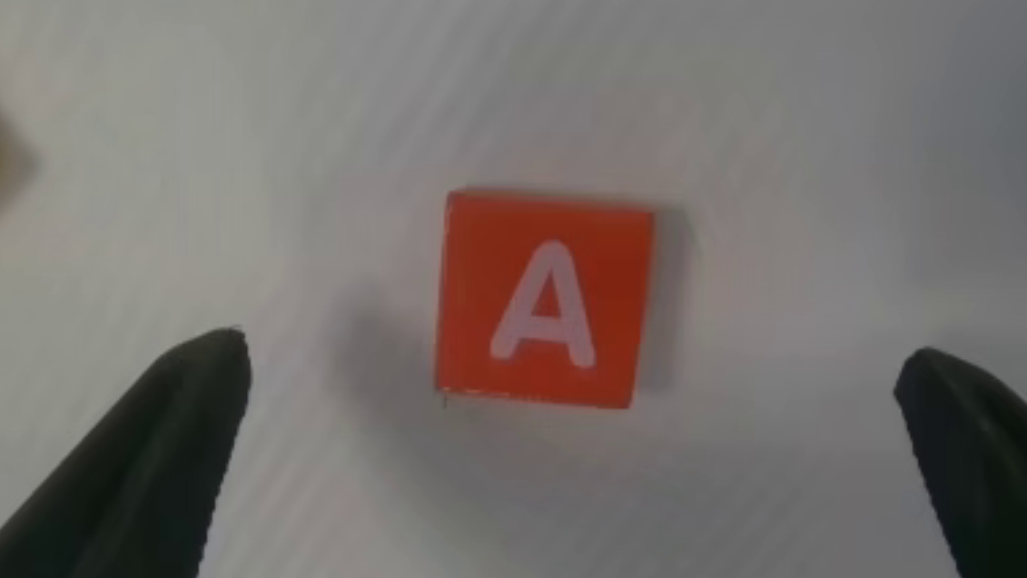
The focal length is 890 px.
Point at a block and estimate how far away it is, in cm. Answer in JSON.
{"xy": [546, 298], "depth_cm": 12.8}
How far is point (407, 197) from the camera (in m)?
0.140
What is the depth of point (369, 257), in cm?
14.3
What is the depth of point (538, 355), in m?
0.131
